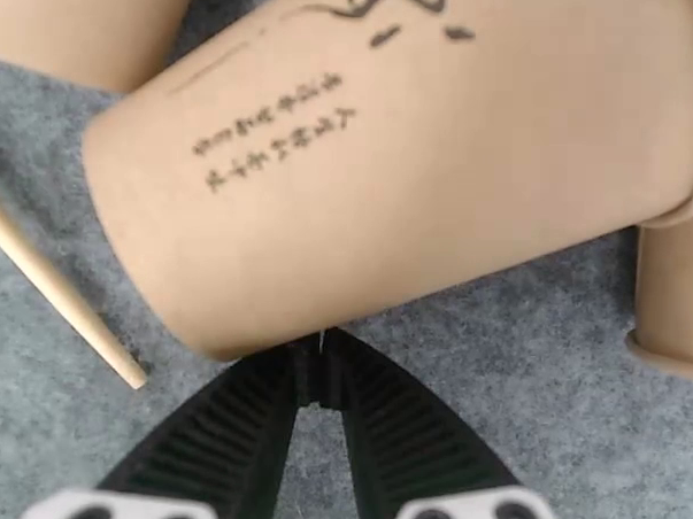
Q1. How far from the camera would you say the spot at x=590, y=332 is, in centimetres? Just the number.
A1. 14.5

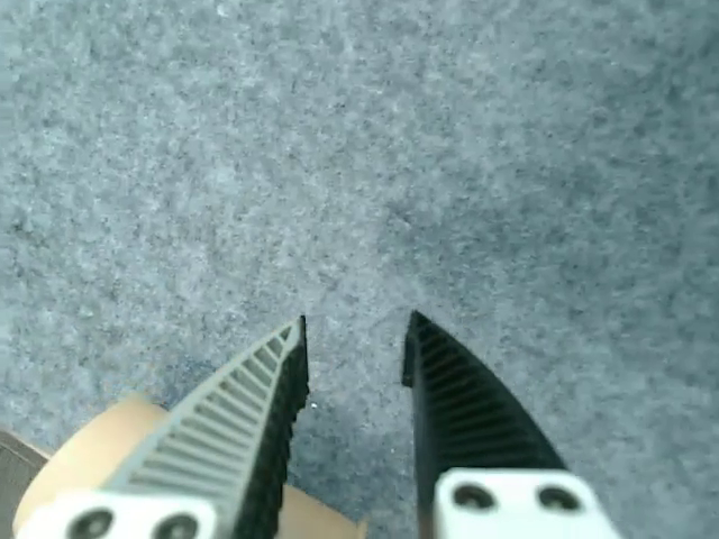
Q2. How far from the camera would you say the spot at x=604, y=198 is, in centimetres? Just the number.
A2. 13.0

